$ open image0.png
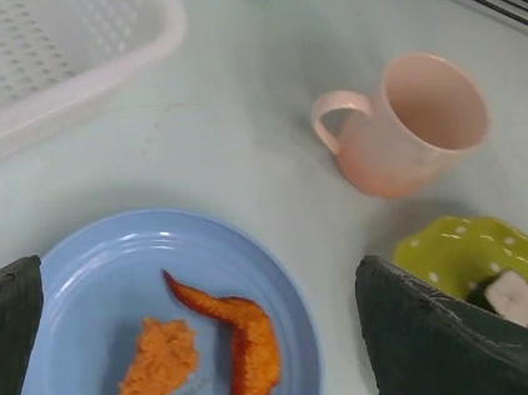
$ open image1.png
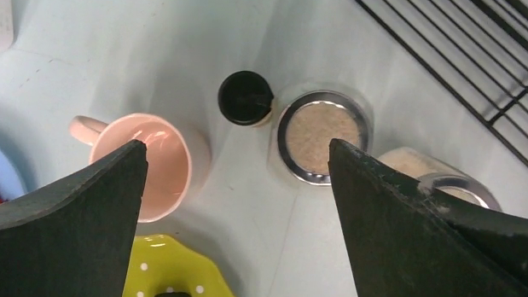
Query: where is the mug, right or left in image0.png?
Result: Right
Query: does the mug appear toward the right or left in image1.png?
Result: Left
